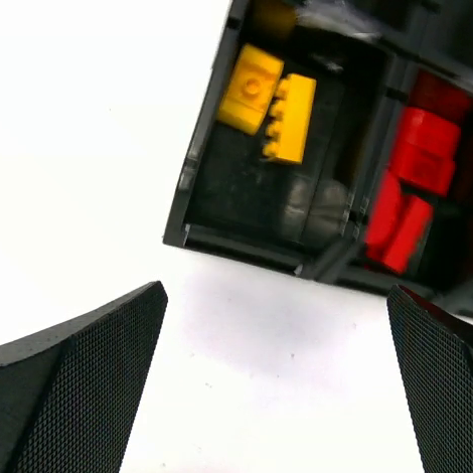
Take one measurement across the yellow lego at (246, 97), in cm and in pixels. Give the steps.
Physical span ≈ 6.0 cm
Opposite edges: (236, 127), (264, 52)
Span in the image = sqrt((264 - 236)^2 + (127 - 52)^2) = 80 px
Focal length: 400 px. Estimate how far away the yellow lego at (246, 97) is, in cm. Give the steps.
Distance = focal length * physical span / span in the image = 400 * 6.0 / 80 = 30.0 cm
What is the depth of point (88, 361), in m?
0.095
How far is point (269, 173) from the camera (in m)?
0.324
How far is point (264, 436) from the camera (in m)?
0.352
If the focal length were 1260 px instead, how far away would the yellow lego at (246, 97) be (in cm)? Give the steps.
Distance = focal length * physical span / span in the image = 1260 * 6.0 / 80 = 94.5 cm
